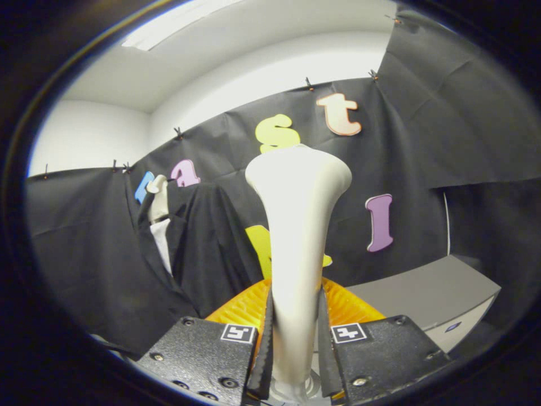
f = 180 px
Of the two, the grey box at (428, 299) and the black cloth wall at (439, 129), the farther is the black cloth wall.
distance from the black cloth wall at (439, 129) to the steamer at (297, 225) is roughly 676 mm
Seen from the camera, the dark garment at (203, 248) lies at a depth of 398 mm.
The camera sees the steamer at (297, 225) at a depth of 123 mm.
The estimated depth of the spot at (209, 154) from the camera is 908 mm.
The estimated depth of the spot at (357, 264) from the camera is 706 mm.
